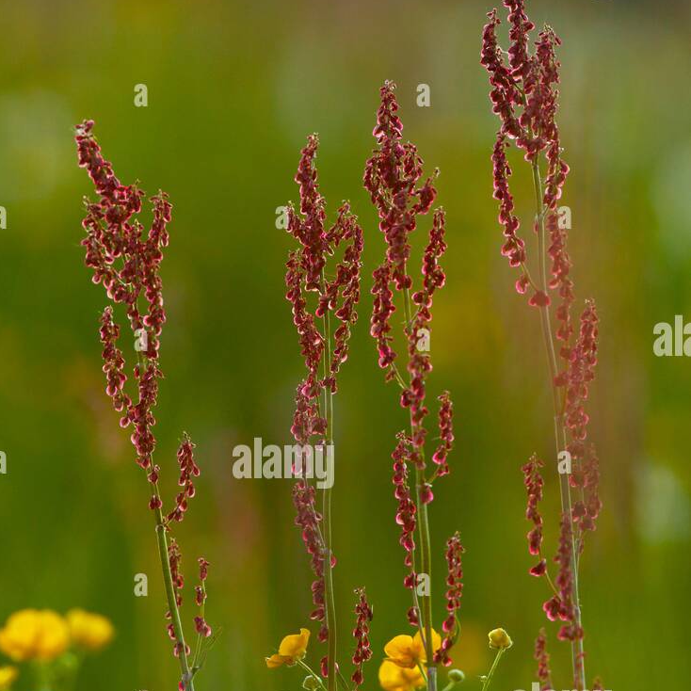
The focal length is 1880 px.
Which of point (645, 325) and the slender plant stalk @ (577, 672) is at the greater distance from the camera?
point (645, 325)
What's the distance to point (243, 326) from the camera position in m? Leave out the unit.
1.019
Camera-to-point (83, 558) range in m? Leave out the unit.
0.996
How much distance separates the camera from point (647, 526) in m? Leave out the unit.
0.933
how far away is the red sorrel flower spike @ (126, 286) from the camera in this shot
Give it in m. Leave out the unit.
0.720
